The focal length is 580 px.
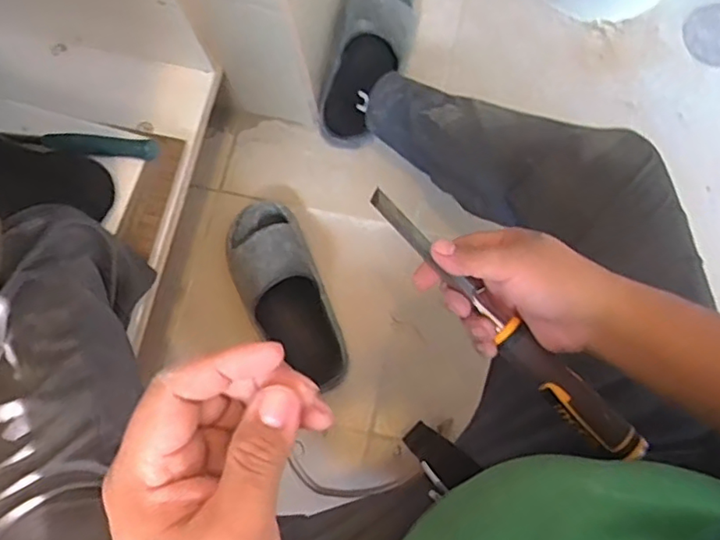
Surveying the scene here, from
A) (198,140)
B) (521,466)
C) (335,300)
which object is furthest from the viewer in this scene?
(335,300)

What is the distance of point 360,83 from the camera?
81.6 cm

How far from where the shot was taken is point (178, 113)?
2.496 feet

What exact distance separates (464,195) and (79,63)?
55.3 centimetres

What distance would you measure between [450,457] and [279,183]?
1.827 ft

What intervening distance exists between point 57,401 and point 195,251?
37.6 cm

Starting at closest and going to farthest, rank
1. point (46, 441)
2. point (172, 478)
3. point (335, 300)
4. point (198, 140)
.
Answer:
point (172, 478) → point (46, 441) → point (198, 140) → point (335, 300)

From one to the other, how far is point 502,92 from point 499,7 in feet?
0.503

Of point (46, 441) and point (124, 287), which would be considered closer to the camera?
point (46, 441)

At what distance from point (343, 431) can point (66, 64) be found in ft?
2.055

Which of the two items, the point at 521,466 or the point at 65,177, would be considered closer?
the point at 521,466

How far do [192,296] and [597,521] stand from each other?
0.682m

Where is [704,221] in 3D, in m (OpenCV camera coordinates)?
(0.536, -0.076, 0.879)

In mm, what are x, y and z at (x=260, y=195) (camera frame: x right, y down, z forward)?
(-150, -113, 893)

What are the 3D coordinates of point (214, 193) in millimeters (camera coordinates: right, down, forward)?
(-219, -116, 891)

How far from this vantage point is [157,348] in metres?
0.842

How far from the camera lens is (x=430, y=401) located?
80.6cm

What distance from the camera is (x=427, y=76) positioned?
93.3 cm

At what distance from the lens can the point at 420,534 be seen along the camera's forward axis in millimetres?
392

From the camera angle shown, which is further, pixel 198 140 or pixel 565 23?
pixel 565 23

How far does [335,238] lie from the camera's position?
86.6 cm

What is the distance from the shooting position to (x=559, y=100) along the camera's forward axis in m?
0.901

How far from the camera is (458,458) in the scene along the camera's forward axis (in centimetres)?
47.6
